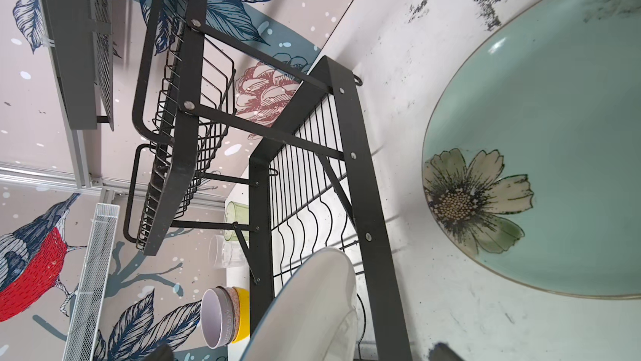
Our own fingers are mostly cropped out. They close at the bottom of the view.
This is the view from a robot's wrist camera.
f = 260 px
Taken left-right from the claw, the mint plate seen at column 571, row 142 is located 0.20 meters to the right.
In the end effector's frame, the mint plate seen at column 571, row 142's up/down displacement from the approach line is 0.04 meters up.
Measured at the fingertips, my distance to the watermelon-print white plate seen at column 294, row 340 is 0.02 meters.
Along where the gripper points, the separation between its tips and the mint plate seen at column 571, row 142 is 0.12 meters.
